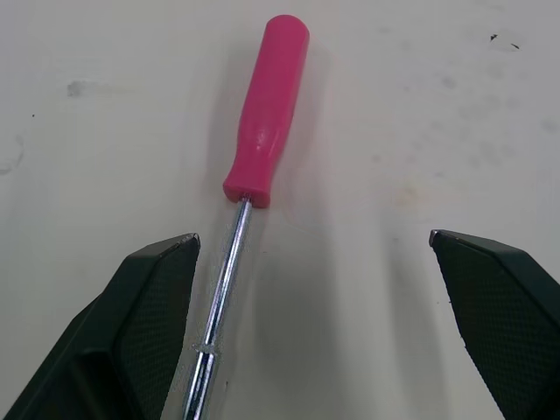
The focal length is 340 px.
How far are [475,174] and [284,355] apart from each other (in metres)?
0.103

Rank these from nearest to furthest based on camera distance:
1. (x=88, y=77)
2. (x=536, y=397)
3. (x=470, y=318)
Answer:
(x=536, y=397) → (x=470, y=318) → (x=88, y=77)

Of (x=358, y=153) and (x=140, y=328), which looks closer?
(x=140, y=328)

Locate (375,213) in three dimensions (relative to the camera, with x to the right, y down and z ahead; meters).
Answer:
(0.036, 0.001, 0.132)

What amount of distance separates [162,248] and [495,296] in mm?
74

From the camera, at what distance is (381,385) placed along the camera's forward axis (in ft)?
0.359

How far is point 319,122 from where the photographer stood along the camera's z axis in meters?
0.147

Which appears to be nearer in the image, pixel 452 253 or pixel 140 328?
pixel 140 328

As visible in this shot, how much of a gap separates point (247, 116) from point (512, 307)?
0.339ft

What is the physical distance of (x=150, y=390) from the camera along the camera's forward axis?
0.067 m

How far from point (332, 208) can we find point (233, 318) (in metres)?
0.054

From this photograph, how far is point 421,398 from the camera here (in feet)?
0.355

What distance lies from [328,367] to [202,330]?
0.043 m

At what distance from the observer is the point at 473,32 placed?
0.171m

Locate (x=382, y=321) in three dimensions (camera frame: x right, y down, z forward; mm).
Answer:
(34, 37, 117)

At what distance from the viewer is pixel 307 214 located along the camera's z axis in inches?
5.17

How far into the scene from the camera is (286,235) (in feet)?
0.420

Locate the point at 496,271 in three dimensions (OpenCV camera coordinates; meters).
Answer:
(0.045, 0.013, 0.071)

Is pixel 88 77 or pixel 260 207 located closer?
pixel 260 207

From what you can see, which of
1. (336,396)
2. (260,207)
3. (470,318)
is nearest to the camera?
(470,318)

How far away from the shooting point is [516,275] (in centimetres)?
6.7

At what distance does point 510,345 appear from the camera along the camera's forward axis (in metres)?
0.068

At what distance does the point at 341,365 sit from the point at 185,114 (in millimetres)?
115
